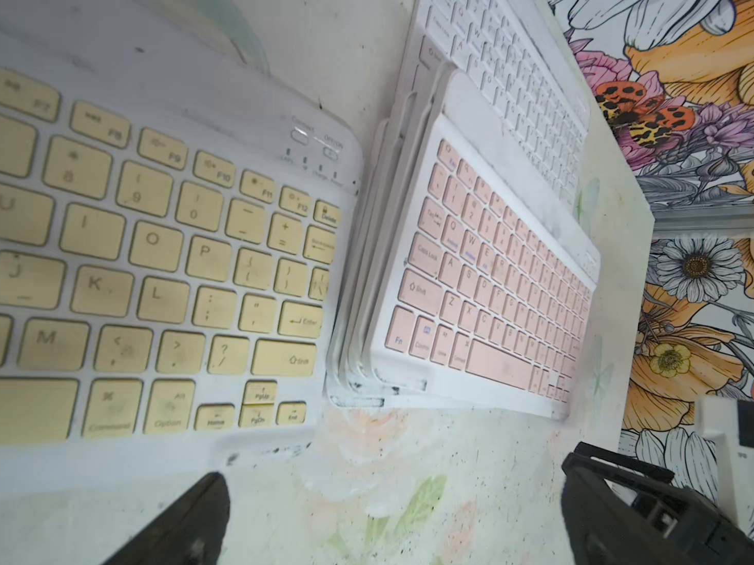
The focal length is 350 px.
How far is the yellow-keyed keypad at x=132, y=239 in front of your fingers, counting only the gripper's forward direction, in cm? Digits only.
5.0
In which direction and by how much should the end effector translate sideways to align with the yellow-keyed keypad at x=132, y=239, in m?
left 0.090
